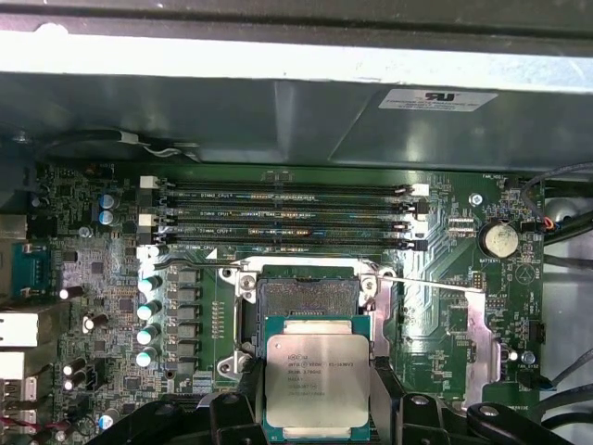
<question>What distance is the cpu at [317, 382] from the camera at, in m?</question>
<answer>0.150 m</answer>
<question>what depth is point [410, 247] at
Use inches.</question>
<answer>8.1 in</answer>
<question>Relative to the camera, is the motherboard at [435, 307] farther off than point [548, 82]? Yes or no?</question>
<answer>Yes</answer>
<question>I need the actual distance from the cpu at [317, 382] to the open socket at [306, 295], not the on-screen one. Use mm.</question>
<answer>67 mm</answer>
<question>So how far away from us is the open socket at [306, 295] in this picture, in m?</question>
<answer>0.213 m</answer>
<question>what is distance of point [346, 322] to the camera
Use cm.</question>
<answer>15.9 cm</answer>
